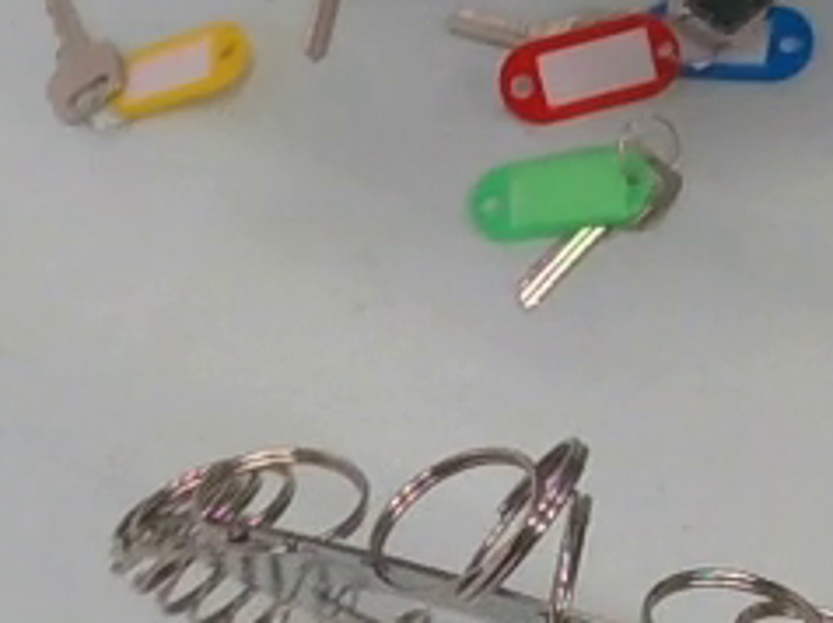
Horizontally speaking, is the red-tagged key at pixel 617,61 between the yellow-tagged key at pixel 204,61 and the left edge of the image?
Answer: no
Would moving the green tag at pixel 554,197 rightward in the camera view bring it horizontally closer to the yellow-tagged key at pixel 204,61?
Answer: no
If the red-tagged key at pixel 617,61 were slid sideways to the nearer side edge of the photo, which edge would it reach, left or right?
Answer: right
